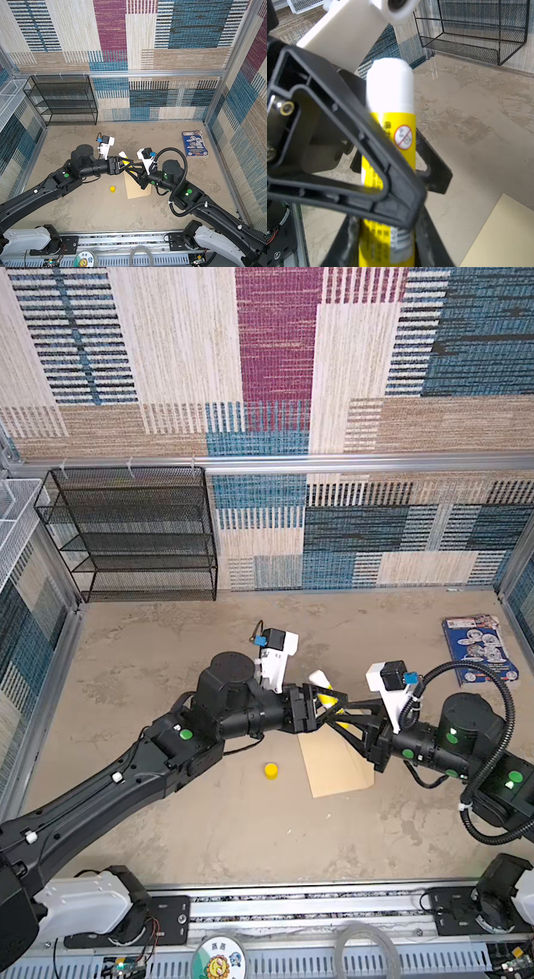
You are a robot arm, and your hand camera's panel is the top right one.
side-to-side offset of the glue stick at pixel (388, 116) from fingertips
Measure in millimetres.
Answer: right by 2 millimetres
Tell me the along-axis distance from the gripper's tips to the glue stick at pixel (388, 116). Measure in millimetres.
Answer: 9 millimetres
